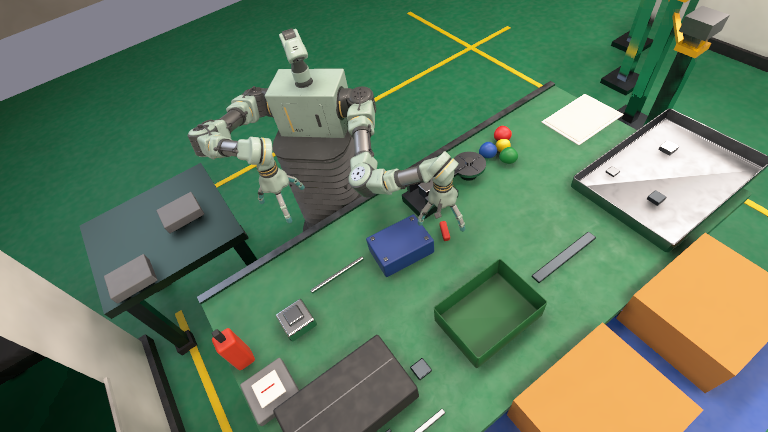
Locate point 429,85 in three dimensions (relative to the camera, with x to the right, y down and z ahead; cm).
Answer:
(36.9, -105.7, 342.2)

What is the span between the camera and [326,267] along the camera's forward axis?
1.54m

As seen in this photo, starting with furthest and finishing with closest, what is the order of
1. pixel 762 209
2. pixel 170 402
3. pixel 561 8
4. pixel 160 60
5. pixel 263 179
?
pixel 160 60 → pixel 561 8 → pixel 762 209 → pixel 170 402 → pixel 263 179

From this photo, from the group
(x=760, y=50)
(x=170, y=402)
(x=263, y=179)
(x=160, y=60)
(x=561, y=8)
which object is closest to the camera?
(x=263, y=179)

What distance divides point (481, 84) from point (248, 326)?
105.60 inches

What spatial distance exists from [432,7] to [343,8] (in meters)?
0.93

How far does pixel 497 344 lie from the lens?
3.967 ft

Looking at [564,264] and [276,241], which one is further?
[276,241]

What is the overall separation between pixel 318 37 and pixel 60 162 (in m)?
2.46

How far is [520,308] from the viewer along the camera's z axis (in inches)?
53.09

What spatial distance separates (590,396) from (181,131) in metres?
3.42

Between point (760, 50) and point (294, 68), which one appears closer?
point (294, 68)

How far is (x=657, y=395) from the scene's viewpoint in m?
1.11

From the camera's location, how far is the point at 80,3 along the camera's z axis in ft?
17.01

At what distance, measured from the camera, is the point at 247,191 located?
2.94 meters

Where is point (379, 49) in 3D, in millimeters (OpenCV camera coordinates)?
(-41, -1512, 3836)

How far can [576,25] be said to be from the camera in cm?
368.2

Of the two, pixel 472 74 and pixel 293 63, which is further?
pixel 472 74

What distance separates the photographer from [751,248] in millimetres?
2230

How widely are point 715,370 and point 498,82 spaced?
2.63 metres

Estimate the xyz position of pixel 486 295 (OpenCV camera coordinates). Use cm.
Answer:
(33.7, 26.2, 139.0)

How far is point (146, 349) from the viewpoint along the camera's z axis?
7.277 ft

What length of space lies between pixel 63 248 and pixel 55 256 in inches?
2.63
